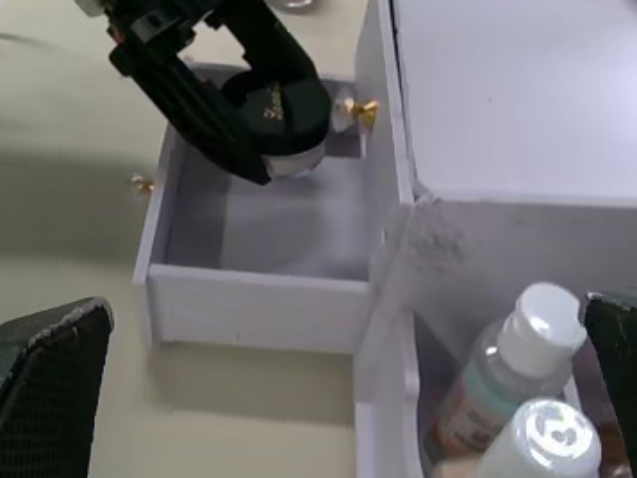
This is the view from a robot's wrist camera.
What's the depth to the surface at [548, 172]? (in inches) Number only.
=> 9.3
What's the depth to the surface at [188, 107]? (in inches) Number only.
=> 11.5
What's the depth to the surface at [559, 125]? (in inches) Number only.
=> 10.0
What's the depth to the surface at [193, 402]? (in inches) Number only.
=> 11.3
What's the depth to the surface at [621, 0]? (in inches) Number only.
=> 12.6
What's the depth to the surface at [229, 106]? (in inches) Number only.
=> 11.9
